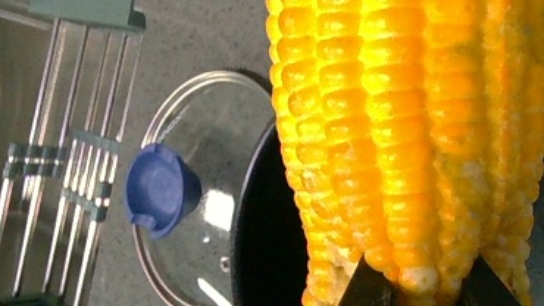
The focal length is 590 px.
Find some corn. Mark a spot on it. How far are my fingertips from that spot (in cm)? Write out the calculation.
Where the fingertips would meet: at (399, 251), depth ≈ 10.0 cm
Corn: at (409, 18), depth ≈ 8.6 cm
Ahead = object depth - fingertip depth = 8.6 - 10.0 = -1.4 cm
Right of the fingertips ≈ 0.0 cm
Down from the fingertips ≈ -3.8 cm
Straight-line distance = √(ahead² + right² + down²) = √((-1.4)² + 0.0² + (-3.8)²) = 4.0 cm
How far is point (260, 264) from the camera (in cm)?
27.7
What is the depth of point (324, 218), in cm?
9.5
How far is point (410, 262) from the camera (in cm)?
8.5
